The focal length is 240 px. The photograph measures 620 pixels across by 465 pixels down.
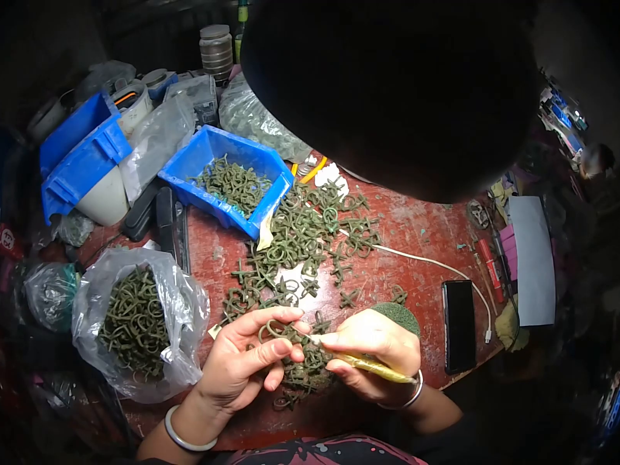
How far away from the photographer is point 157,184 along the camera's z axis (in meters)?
0.333

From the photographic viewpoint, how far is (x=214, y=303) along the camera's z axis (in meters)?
0.310

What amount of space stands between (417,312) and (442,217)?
204mm

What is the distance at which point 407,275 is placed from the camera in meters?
0.370

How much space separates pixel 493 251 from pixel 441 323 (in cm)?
22.7

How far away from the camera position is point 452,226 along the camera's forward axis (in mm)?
428

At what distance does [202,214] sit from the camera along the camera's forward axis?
365 mm

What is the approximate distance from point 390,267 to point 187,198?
350 millimetres

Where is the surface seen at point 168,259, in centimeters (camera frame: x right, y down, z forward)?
(-14.7, 2.7, 21.8)

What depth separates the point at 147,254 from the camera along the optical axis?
21.7 centimetres

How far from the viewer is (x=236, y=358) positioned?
7.30 inches

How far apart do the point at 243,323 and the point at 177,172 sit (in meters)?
0.259

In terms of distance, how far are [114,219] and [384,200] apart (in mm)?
502

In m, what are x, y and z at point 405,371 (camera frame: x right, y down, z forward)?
(0.083, 0.118, 0.167)

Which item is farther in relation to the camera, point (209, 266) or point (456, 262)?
point (456, 262)

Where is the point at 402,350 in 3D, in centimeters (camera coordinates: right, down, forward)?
(7.6, 9.4, 16.7)

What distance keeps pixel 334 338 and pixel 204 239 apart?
0.860 feet

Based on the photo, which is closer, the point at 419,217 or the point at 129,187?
the point at 129,187

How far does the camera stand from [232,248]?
0.347 m

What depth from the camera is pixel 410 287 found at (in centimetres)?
36.0
